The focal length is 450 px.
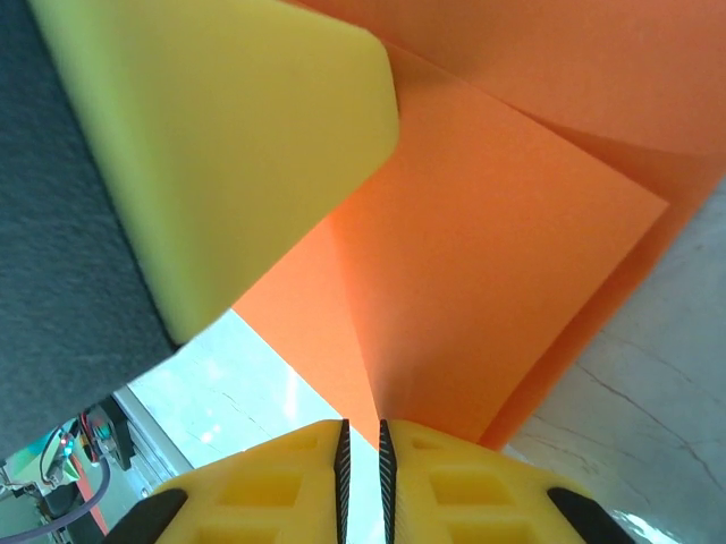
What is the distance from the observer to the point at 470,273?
0.262ft

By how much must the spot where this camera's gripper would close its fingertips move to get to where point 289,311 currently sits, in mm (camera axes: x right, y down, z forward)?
(-21, -24, 33)

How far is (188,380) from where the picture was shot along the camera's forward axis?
20.8cm

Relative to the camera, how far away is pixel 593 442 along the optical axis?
2.94 inches

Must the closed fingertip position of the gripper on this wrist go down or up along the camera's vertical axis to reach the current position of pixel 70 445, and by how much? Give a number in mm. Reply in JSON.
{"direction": "down", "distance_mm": 129}

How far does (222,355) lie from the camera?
0.558ft

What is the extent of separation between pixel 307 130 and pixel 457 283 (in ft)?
0.148

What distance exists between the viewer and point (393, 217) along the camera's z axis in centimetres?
8.8

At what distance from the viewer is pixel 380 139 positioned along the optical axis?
60 mm

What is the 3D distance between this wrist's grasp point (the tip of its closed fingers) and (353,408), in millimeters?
29

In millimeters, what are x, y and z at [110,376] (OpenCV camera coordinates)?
(-23, 10, 42)

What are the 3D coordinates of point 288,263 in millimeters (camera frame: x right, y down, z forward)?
(-18, -3, 119)

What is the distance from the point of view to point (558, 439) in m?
0.079

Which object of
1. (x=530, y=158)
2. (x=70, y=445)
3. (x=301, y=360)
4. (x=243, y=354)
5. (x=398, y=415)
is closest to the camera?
(x=530, y=158)

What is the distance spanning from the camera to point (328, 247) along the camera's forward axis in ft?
0.344

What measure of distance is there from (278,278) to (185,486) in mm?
68

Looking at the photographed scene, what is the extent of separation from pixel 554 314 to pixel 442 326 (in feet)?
0.075

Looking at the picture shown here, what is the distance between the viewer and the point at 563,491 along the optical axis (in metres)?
0.061

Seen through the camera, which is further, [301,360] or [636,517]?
[301,360]

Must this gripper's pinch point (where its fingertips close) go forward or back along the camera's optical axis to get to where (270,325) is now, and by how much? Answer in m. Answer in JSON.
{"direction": "forward", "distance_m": 0.044}

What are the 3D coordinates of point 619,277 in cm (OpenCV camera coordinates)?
(3.7, 0.0, 6.3)

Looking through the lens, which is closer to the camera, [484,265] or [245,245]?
[245,245]

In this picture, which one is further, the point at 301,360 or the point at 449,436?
the point at 301,360

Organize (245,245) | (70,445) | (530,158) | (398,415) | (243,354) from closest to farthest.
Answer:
(245,245) → (530,158) → (398,415) → (243,354) → (70,445)

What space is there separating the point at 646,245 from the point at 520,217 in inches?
0.69

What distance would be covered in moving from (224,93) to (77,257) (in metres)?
0.019

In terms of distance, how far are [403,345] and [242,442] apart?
12.1 cm
